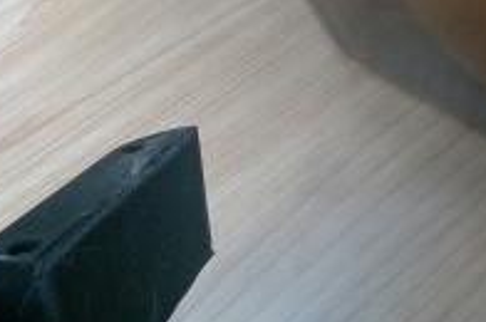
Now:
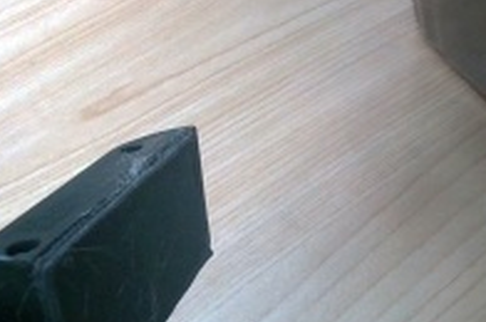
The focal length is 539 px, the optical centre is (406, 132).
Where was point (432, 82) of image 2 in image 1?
[338, 85]
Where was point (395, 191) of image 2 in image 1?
[292, 207]
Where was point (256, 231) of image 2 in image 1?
hidden
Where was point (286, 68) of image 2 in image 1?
[193, 81]
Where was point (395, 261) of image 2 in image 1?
[287, 282]
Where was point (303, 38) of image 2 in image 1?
[212, 48]
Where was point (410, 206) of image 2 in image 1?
[306, 222]
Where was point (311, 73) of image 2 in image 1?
[217, 84]
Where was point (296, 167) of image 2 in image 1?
hidden
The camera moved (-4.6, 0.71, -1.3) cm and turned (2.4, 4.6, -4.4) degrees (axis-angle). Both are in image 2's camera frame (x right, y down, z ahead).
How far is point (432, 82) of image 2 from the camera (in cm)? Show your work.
Match in image 1: (338, 85)
Lens distortion: small
Without the rotation = (338, 85) rotated by (-2.4, -4.6, 4.4) degrees = (297, 100)
Shift in x = 297 - 432 = -135 px
Pixels from centre = 297 - 406 = -109 px
Depth = (focal length * move right - pixels from centre * move ahead) / shift = (539 * (-4.6) - (-109) * (-1.3)) / (-135) = (-2479.4 - 141.7) / (-135) = -2621.1 / (-135) = 19.4 cm
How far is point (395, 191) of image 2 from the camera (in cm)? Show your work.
Match in image 1: (292, 207)
Lens distortion: small
Without the rotation = (292, 207) rotated by (-2.4, -4.6, 4.4) degrees = (239, 221)
Shift in x = 239 - 395 = -156 px
Pixels from centre = 239 - 406 = -167 px
Depth = (focal length * move right - pixels from centre * move ahead) / shift = (539 * (-4.6) - (-167) * (-1.3)) / (-156) = (-2479.4 - 217.1) / (-156) = -2696.5 / (-156) = 17.3 cm
